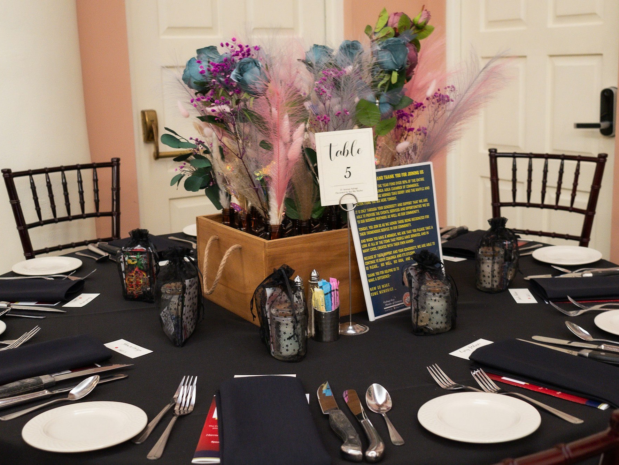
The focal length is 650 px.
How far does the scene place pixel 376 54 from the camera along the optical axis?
4.46ft

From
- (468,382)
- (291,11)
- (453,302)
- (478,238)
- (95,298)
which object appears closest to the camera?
(468,382)

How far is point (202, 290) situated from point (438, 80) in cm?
73

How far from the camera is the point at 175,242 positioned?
1.91 m

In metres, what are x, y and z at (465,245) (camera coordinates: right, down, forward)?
(0.43, 0.04, 1.78)

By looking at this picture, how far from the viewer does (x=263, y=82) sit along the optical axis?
1.24m

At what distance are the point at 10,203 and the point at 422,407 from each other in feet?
5.56

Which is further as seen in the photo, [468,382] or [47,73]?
[47,73]

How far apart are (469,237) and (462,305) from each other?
1.61ft

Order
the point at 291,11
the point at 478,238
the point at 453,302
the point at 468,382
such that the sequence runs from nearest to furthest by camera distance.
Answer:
the point at 468,382 → the point at 453,302 → the point at 478,238 → the point at 291,11

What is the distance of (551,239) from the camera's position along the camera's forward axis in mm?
2975

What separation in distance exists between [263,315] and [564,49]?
7.24ft

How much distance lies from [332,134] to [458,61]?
2237mm

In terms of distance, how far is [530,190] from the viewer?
7.51 ft

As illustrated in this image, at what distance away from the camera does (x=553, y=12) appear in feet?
9.20

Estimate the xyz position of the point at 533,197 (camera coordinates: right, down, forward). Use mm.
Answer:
(1036, -162, 3000)

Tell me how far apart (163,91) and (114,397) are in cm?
179

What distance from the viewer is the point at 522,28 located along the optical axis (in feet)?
9.73

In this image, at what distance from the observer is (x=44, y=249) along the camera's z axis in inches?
87.2

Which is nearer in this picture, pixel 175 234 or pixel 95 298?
pixel 95 298

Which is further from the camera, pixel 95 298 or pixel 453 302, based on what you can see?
pixel 95 298

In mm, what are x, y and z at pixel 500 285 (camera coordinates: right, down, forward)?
(435, 122, 1481)

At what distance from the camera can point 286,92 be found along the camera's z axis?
1.24 meters
